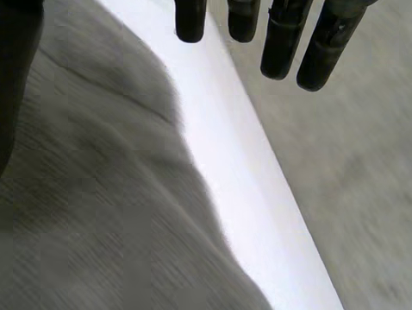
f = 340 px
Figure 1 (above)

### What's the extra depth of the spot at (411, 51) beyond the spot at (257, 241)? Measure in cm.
16 cm

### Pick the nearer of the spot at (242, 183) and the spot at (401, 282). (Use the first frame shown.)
the spot at (242, 183)

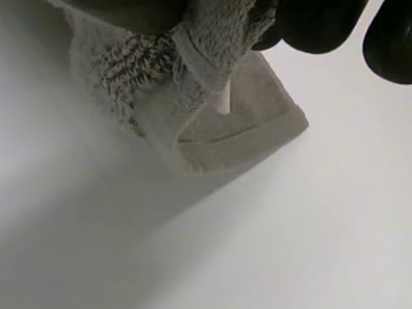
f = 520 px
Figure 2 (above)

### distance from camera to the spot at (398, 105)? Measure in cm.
53 cm

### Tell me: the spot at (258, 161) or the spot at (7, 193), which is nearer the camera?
the spot at (7, 193)

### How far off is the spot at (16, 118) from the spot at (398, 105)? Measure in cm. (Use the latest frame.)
39 cm

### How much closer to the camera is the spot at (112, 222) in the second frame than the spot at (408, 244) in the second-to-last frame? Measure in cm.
22 cm

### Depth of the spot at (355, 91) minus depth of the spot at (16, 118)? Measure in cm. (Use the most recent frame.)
20 cm

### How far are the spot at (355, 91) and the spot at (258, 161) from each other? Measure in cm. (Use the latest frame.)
17 cm

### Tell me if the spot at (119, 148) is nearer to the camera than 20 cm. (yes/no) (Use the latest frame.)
no

